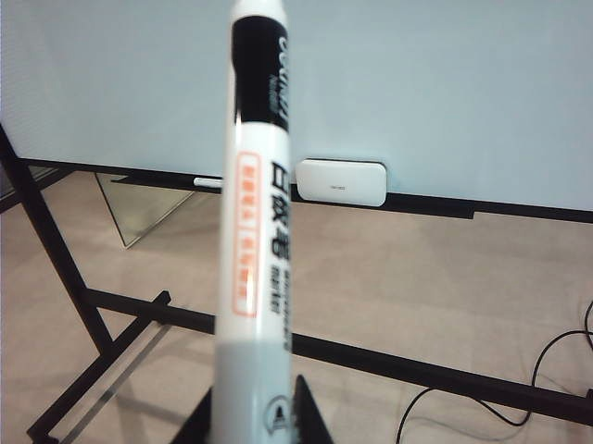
**What's the z-distance of pixel (305, 13) from the camera (inches)? Reply in plain English.**
20.0 inches or so.

**What's the straight distance from pixel (440, 259) over to pixel (471, 376) (inches)? Reply in plain English.**
It comes to 33.6 inches.

**I'd like the distance from the camera to pixel (574, 266). (Unit: inches) Reply in plain English.**
Looks like 55.8 inches.

**Is pixel (440, 259) out past 28 inches from the camera?**
Yep.

**Please report how much more distance separates the camera from pixel (393, 309) than from pixel (359, 359). (Unit: inches) Reply in plain English.**
Roughly 22.3 inches farther from the camera.

**How far is pixel (471, 376) from me, looking through this camera (inches)? Reply in plain English.**
I'd estimate 28.3 inches.

**How far into the scene is pixel (515, 47), counting from the camera (inches)? Reply in plain English.**
It's roughly 17.5 inches from the lens.

